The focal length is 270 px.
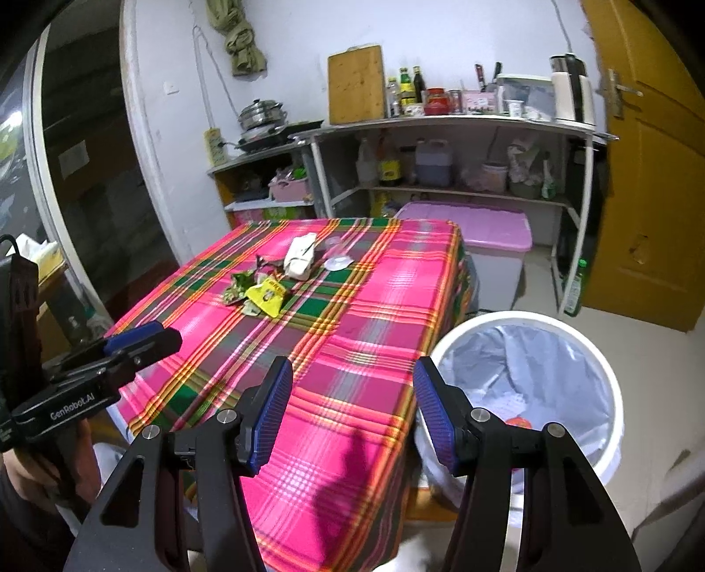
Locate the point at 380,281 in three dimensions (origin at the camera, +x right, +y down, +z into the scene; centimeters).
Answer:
(4.0, -1.9, 36.8)

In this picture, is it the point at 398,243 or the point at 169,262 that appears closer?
the point at 398,243

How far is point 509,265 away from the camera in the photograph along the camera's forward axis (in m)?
0.787

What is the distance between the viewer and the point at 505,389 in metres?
0.342

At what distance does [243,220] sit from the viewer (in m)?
1.470

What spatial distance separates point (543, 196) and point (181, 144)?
175.6cm

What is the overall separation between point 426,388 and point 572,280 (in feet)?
3.245

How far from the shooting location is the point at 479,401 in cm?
36.3

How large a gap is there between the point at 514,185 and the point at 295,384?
1.107m

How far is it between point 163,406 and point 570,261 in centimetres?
135.0

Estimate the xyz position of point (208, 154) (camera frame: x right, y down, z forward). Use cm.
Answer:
(-80.1, -79.3, 122.1)

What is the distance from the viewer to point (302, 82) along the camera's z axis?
46.95 inches

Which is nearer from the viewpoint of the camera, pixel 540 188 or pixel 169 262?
pixel 540 188

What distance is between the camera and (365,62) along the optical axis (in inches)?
37.83

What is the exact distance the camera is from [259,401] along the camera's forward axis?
83mm

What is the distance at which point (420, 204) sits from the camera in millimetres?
1130

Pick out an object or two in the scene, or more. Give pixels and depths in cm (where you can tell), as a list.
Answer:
- white bin (613, 396)
- green bottle (575, 291): 76.4 cm
- metal shelf (441, 121): 69.8 cm
- pink-lidded box (485, 233): 81.8 cm
- yellow door (652, 198)
- red scrap (518, 423)

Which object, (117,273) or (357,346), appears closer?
(357,346)
